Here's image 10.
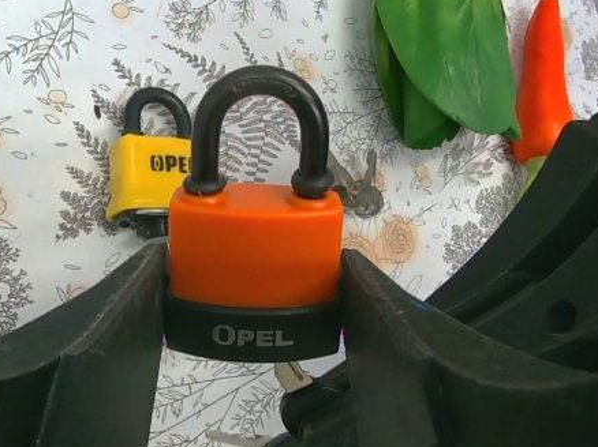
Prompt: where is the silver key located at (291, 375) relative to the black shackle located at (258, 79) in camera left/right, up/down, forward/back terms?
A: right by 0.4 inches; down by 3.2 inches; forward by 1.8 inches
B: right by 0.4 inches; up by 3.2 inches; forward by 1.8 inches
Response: A

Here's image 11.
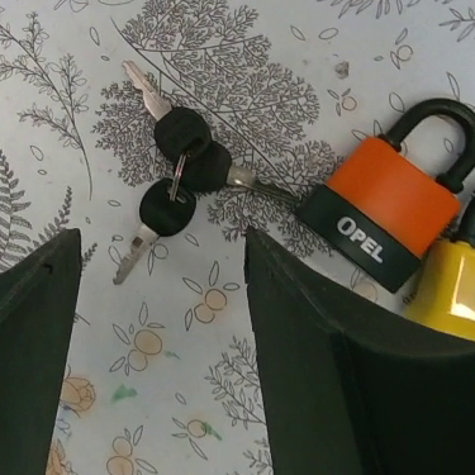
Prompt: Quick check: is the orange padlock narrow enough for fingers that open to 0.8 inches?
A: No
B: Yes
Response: A

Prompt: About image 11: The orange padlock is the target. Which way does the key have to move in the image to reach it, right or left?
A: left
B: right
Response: B

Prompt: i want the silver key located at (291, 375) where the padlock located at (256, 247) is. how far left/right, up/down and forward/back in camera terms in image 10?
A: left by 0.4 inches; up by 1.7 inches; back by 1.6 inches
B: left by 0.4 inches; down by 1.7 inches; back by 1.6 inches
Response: A

